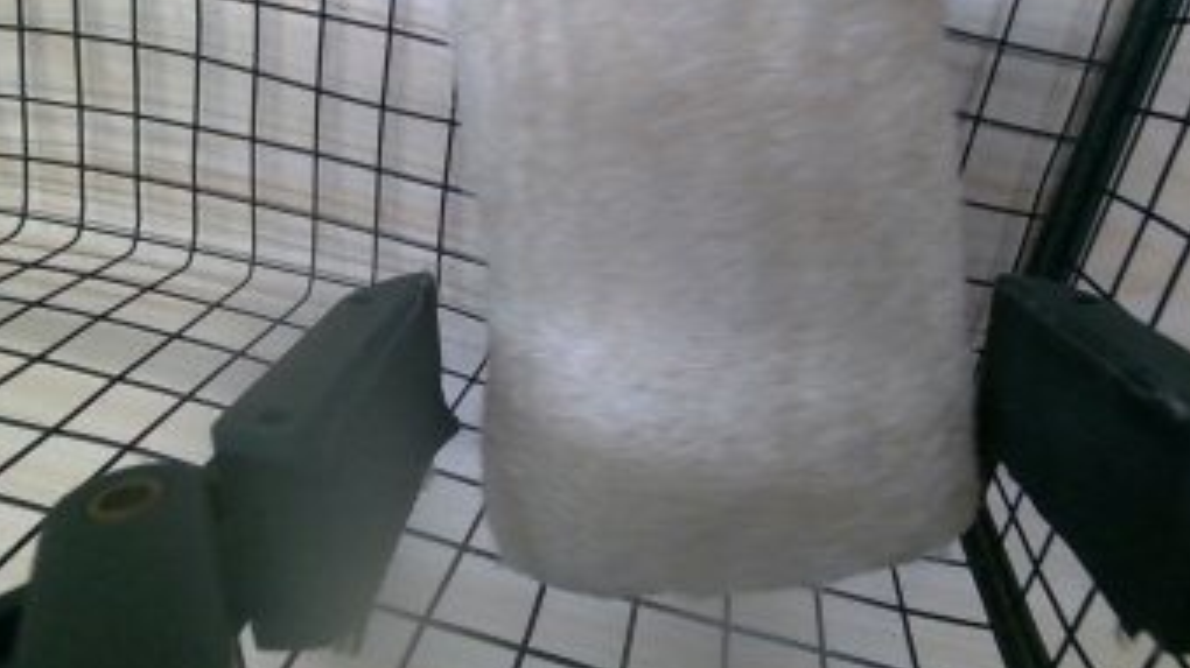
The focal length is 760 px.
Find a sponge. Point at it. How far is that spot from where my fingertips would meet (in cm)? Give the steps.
Where the fingertips would meet: at (703, 316), depth ~ 11.2 cm
Sponge: at (708, 106), depth ~ 7.2 cm
Forward = object depth - fingertip depth = 7.2 - 11.2 = -4.0 cm
Right of the fingertips ~ -0.3 cm
Down from the fingertips ~ -2.2 cm
Straight-line distance = sqrt(forward**2 + right**2 + down**2) = sqrt((-4.0)**2 + (-0.3)**2 + (-2.2)**2) = 4.6 cm
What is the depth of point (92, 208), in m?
0.163
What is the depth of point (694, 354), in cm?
7.6
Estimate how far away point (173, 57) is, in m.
0.148
